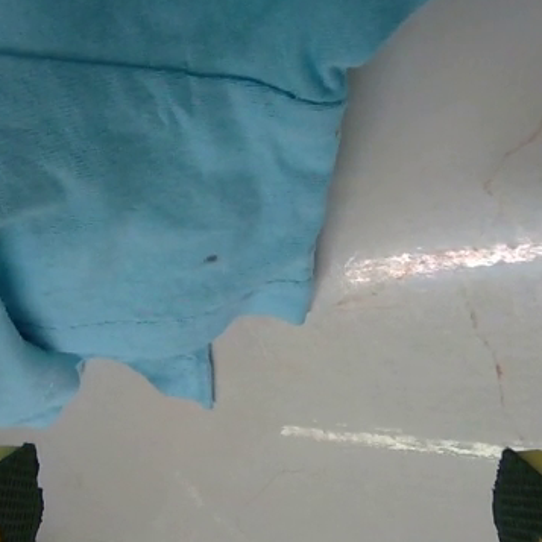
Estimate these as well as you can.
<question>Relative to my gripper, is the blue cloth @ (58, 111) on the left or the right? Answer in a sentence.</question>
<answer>To bring the tool in line with the blue cloth @ (58, 111), nudge it left.</answer>
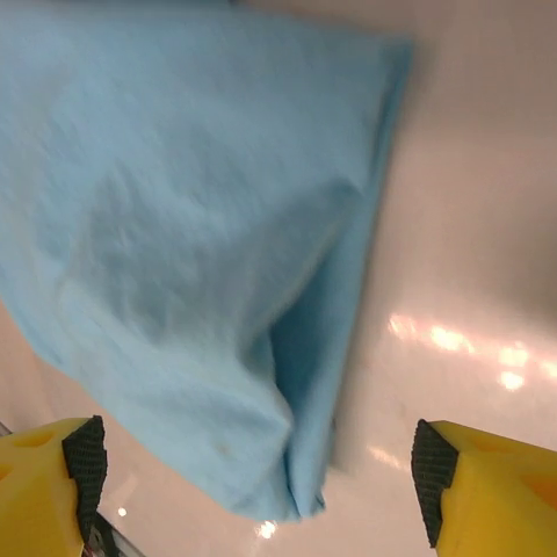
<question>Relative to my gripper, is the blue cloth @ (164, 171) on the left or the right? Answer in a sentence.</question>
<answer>To bring the tool in line with the blue cloth @ (164, 171), nudge it left.</answer>
